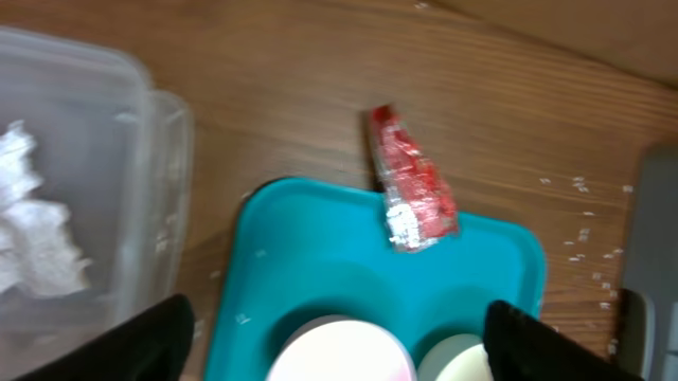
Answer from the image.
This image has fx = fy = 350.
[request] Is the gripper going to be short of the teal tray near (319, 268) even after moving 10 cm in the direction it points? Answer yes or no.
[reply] yes
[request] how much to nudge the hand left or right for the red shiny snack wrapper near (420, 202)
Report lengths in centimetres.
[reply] right: 7.0 cm
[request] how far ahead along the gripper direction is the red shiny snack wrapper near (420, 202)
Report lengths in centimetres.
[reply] about 19.6 cm
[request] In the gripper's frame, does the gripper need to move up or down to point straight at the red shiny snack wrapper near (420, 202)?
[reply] down
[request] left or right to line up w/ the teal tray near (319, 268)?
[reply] left
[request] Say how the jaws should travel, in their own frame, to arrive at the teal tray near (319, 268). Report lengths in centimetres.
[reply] left: 1.9 cm, down: 12.7 cm and forward: 17.9 cm
